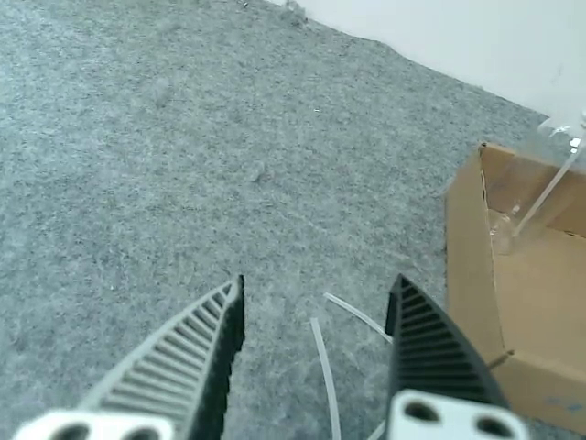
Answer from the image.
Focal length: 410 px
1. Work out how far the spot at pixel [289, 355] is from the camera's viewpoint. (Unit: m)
0.211m from the camera.
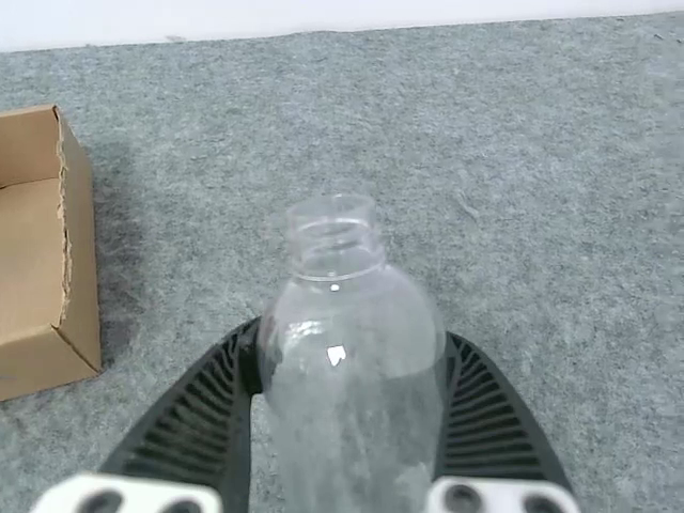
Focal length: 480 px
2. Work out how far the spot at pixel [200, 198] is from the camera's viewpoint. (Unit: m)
0.315m from the camera.
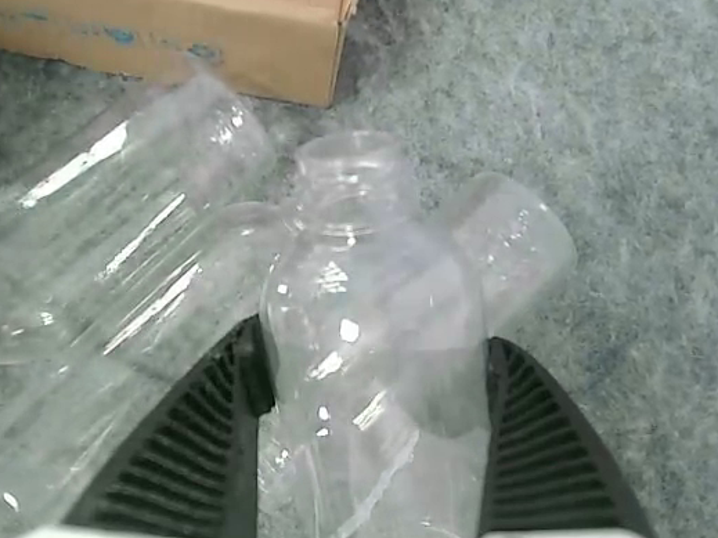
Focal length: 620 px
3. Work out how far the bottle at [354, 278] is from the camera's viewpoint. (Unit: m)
0.151m from the camera.
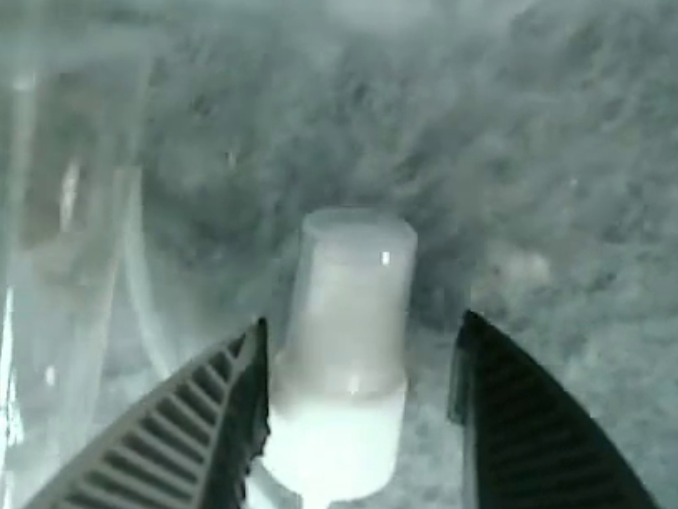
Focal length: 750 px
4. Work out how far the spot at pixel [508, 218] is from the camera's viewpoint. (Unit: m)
0.127m from the camera.
